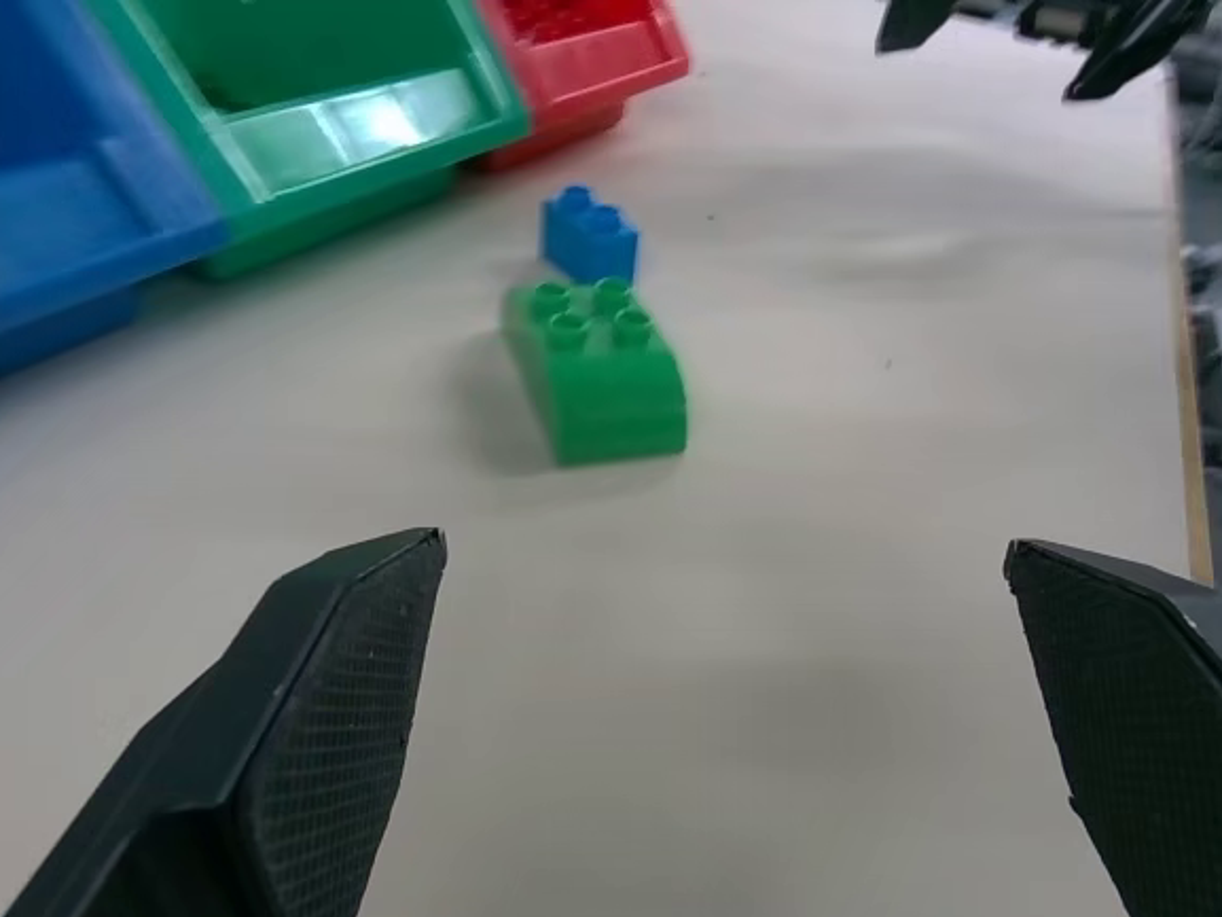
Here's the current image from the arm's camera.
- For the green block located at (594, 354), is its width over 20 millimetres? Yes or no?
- yes
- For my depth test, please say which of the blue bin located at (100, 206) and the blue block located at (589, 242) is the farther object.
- the blue block
